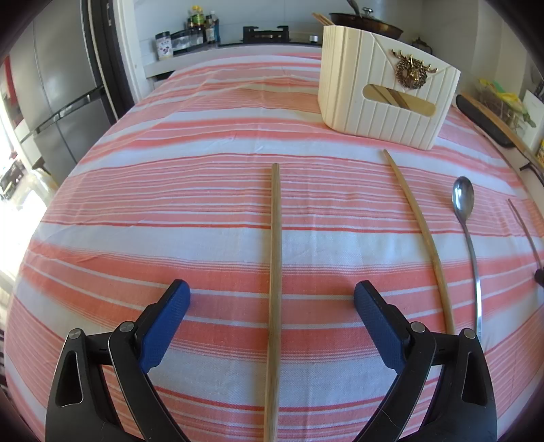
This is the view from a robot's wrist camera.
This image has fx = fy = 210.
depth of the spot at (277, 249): 12.6 cm.
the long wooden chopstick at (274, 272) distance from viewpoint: 11.8 cm.
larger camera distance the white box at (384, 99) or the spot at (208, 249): The white box at (384, 99).
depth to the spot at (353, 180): 16.3 cm.
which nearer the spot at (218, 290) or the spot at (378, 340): The spot at (378, 340).
